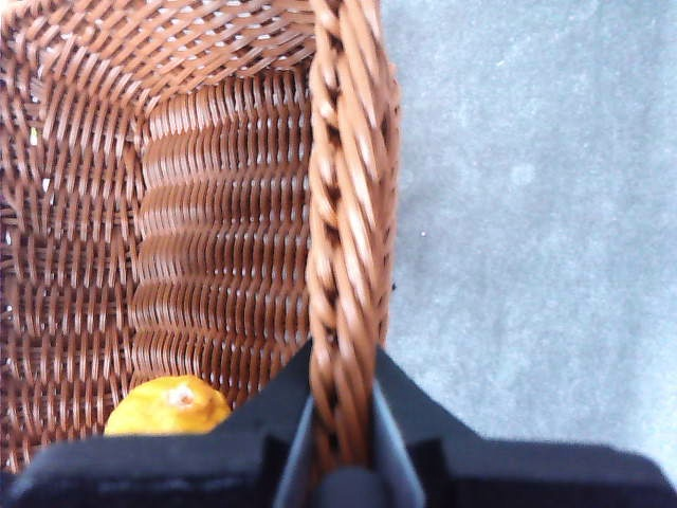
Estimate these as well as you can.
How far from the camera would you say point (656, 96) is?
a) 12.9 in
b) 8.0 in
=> b
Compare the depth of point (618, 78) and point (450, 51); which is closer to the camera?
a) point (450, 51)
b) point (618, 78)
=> b
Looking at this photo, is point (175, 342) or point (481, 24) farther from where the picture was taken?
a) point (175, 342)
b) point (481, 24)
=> b
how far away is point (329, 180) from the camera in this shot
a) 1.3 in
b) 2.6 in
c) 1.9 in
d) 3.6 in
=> d
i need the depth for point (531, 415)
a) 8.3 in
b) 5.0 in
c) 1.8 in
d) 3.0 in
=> a
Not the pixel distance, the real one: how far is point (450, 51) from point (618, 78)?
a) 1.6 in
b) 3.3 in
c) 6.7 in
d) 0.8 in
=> b
